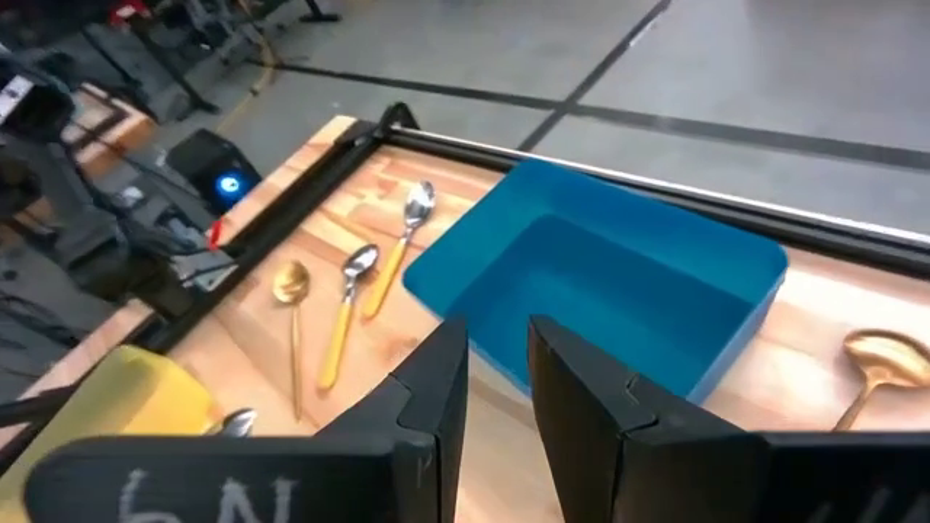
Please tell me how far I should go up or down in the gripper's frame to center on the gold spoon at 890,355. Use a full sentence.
To bring the jaws onto the gold spoon at 890,355 vertically in the wrist view, the gripper should travel 109 millimeters down.

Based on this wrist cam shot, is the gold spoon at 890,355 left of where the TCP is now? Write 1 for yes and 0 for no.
0

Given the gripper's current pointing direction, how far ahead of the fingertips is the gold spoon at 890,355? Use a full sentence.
The fingertips would draw even with the gold spoon at 890,355 after a forward move of 166 millimeters.

